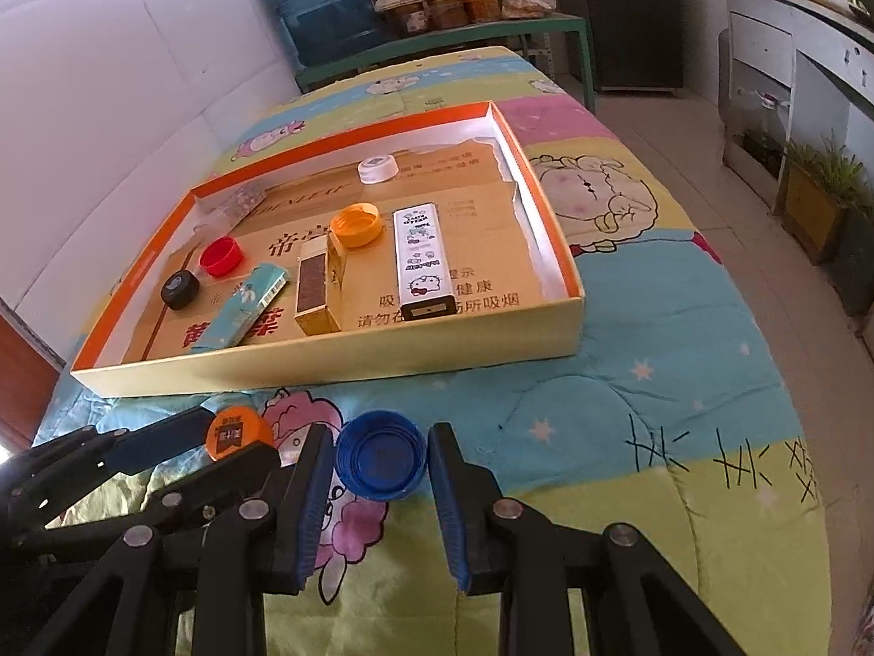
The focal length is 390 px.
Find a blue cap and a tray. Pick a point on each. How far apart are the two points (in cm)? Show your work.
Blue cap: at (380, 456), depth: about 12.8 cm
Tray: at (336, 364), depth: about 16.1 cm
Gap in the image plane: about 3.4 cm
Depth gap = 16.1 - 12.8 = 3.3 cm
Straight-line distance = sqrt(gap in the image plane^2 + depth gap^2) = sqrt(3.4^2 + 3.3^2) = 4.7 cm
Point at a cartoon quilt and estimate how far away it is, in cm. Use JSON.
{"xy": [609, 411], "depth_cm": 12.6}
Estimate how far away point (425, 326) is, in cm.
13.8
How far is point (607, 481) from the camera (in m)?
0.111
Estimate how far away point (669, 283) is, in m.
0.150
